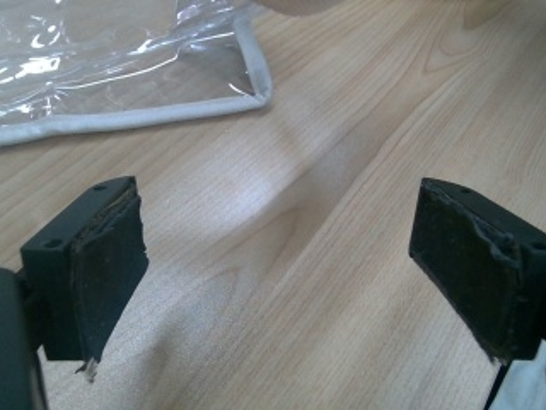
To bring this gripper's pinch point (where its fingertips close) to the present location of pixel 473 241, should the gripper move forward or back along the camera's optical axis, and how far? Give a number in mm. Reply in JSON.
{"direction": "back", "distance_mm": 24}

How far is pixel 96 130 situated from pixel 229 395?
12.9 centimetres

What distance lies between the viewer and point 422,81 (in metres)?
0.23

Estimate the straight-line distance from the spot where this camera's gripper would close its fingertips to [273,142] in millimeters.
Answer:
84

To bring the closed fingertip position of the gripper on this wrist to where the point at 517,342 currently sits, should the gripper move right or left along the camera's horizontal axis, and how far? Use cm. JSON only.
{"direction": "right", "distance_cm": 5.0}

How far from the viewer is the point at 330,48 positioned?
0.774 ft

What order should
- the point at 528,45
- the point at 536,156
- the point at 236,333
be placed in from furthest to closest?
the point at 528,45 > the point at 536,156 > the point at 236,333

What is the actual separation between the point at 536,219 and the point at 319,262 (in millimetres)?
116

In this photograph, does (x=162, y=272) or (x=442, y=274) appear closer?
(x=442, y=274)

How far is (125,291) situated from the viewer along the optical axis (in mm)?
92

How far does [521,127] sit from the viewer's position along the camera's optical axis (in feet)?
0.73

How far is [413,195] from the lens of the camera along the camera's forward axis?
18.4cm

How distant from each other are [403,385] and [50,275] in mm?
125

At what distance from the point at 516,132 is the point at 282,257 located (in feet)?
0.54

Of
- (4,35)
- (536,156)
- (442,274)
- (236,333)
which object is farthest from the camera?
(536,156)

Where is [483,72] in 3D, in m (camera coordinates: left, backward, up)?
(-0.138, -0.248, 0.087)

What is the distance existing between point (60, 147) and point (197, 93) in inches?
2.85

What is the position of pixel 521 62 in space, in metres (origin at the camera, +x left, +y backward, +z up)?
(-0.170, -0.261, 0.098)

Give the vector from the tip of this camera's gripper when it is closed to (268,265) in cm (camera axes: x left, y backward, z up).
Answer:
(0.1, -4.4, -2.9)

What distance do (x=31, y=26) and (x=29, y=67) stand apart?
35mm

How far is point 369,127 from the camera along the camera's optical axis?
0.671ft

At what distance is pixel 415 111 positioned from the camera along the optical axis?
0.712 feet

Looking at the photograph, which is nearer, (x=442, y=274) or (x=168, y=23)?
(x=442, y=274)

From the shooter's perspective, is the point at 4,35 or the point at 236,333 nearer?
the point at 236,333

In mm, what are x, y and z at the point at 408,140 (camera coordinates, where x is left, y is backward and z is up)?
(-73, -203, 34)

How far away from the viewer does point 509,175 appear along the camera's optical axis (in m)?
0.20

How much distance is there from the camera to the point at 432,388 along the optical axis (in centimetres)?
13.8
